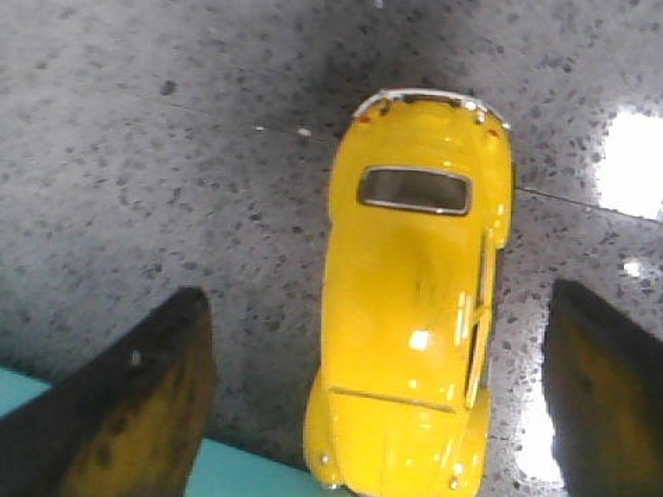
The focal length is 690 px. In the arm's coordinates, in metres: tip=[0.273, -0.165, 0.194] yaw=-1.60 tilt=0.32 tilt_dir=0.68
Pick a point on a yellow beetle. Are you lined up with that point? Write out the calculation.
Yellow beetle: pixel (422, 177)
Spot straight below the gripper: (400, 305)
Error right in the image ~ 0.002 m
Error up in the image ~ 0.027 m
Image right, in the arm's axes = (cos(yaw), sin(yaw)) = (cos(-1.60), sin(-1.60)) = (-0.029, -1.000)
Image up, in the arm's axes = (-sin(yaw), cos(yaw)) = (1.000, -0.029)
Move = error right * image right + error up * image up = 0.002 * (-0.029, -1.000) + 0.027 * (1.000, -0.029) = (0.027, -0.003) m
Target = tip + move = (0.273, -0.165) + (0.027, -0.003) = (0.300, -0.168) m
Length of the move = sqrt(0.027**2 + (-0.003)**2) = 0.027 m
Lined up (within 0.02 m)? 0.027 >= 0.02, so no
